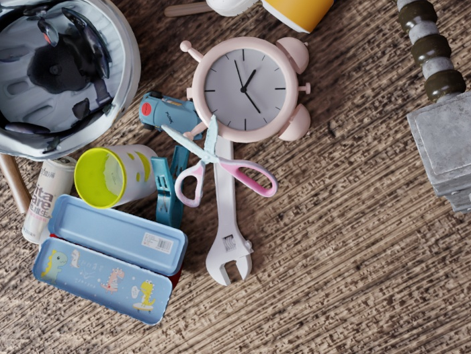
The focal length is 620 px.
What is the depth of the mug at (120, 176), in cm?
86.3
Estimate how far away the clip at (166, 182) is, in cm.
86.3
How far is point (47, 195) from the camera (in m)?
0.927
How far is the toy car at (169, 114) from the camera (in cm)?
87.0
